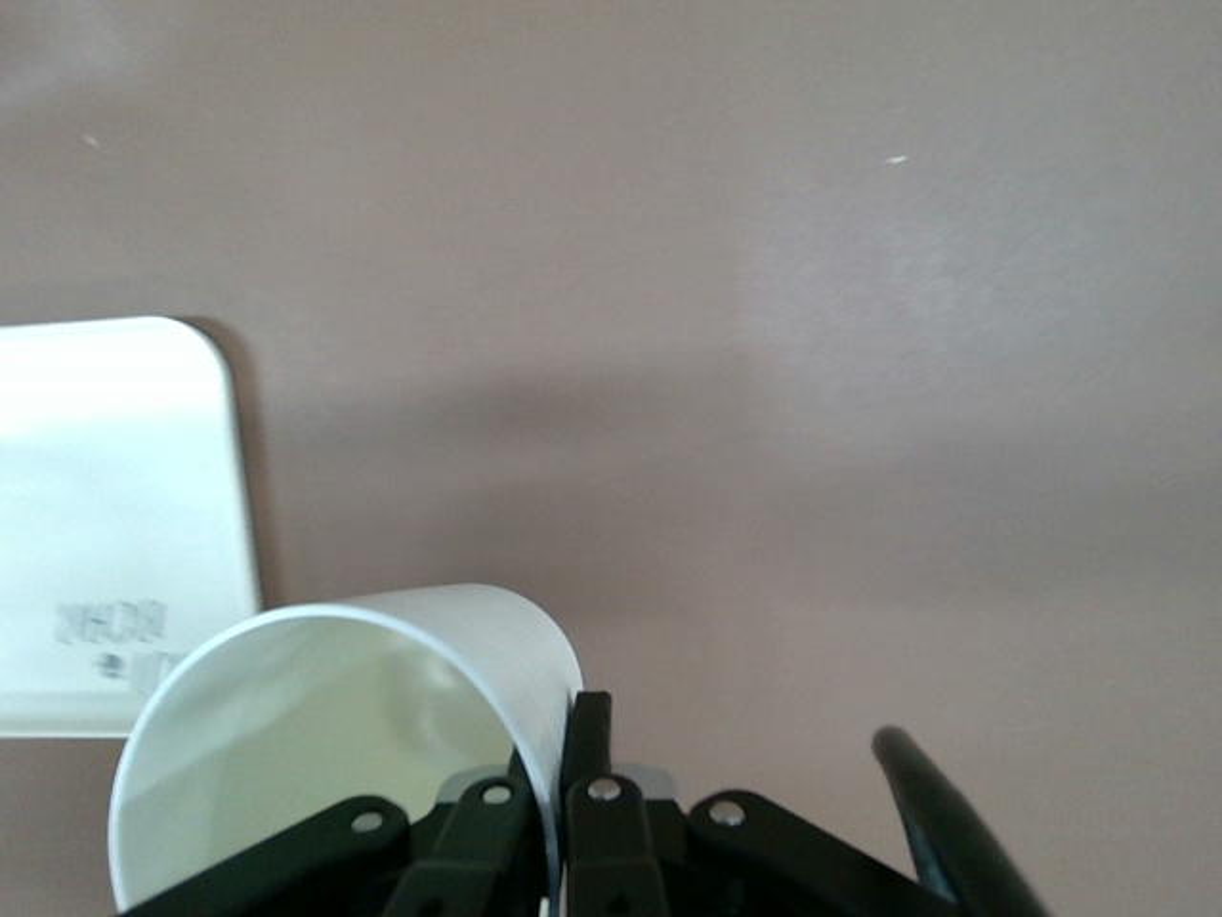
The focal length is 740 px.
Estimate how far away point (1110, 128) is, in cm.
30.4
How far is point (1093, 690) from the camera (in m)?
0.338
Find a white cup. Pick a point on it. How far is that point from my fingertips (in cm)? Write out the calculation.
Where the fingertips would meet: at (566, 730), depth ≈ 16.4 cm
White cup: at (308, 707), depth ≈ 17.3 cm
Ahead = object depth − fingertip depth = 17.3 − 16.4 = 0.9 cm
Right of the fingertips ≈ -6.1 cm
Down from the fingertips ≈ -0.2 cm
Straight-line distance = √(ahead² + right² + down²) = √(0.9² + (-6.1)² + (-0.2)²) = 6.2 cm
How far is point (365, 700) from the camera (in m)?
0.188
